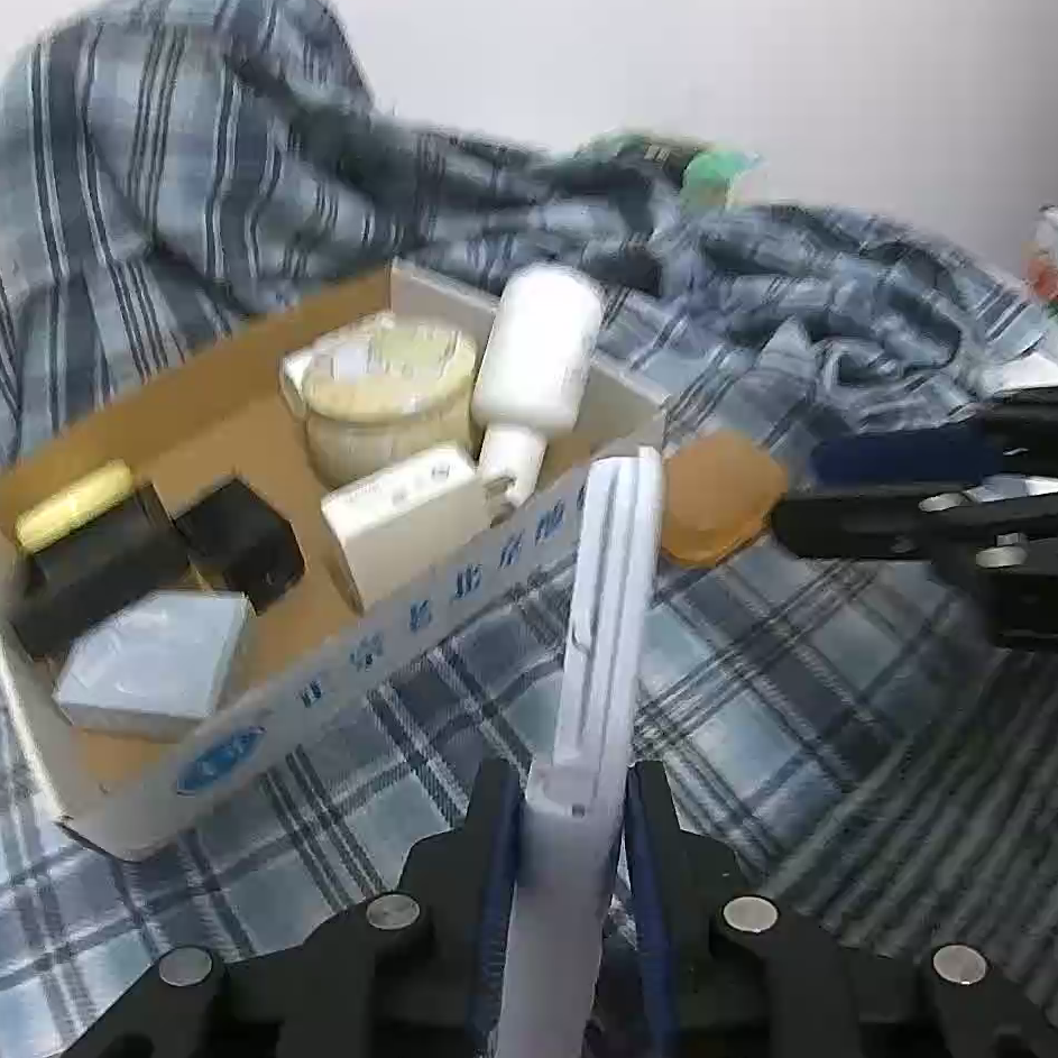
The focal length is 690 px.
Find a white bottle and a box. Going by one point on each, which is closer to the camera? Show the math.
White bottle: at (550, 314), depth ≈ 22.9 cm
Box: at (213, 415), depth ≈ 28.5 cm
Compare the depths: 22.9 < 28.5
Answer: white bottle
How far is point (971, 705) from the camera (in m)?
0.191
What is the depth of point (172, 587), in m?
0.207
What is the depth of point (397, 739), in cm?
19.9
